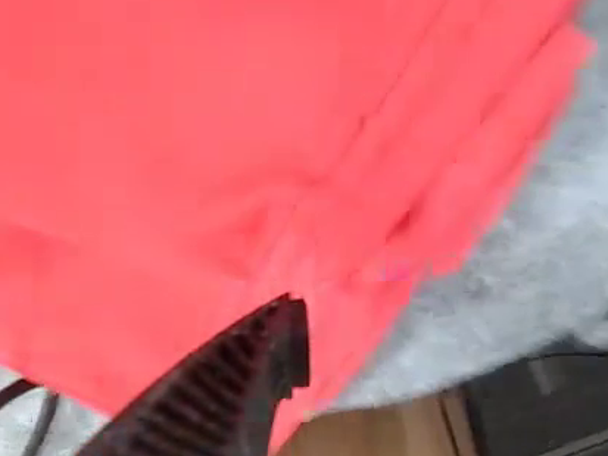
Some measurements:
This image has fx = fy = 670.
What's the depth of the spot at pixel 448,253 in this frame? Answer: The spot at pixel 448,253 sits about 16.1 cm away.
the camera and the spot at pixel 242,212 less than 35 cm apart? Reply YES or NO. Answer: YES
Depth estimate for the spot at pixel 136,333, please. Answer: The spot at pixel 136,333 sits about 18.4 cm away.
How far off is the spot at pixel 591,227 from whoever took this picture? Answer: 16.1 cm.
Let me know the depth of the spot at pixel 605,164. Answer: Close to 15.6 cm.
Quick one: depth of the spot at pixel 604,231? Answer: Approximately 16.1 cm.
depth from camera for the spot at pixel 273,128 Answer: 15.6 cm from the camera.
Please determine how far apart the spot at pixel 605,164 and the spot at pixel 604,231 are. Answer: Just about 1.7 cm.
